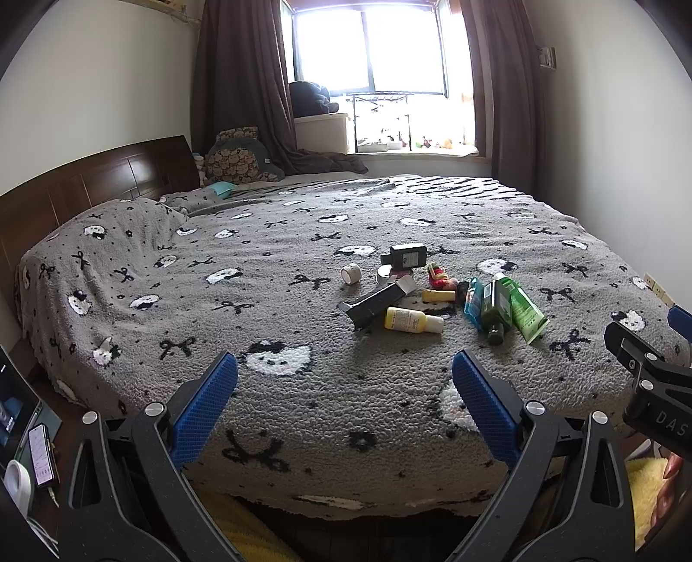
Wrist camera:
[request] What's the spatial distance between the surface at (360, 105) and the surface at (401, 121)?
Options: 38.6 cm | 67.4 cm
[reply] 38.6 cm
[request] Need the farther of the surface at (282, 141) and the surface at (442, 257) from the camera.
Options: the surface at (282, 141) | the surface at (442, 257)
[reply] the surface at (282, 141)
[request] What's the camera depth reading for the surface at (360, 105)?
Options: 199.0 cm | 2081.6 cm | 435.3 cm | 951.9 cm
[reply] 199.0 cm
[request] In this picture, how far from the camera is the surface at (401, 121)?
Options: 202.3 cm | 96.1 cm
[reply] 202.3 cm
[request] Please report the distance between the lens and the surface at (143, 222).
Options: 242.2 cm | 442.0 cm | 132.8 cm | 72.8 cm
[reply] 72.8 cm
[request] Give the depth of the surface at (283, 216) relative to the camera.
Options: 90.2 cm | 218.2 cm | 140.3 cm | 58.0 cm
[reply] 90.2 cm
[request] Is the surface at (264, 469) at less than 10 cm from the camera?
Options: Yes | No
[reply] No
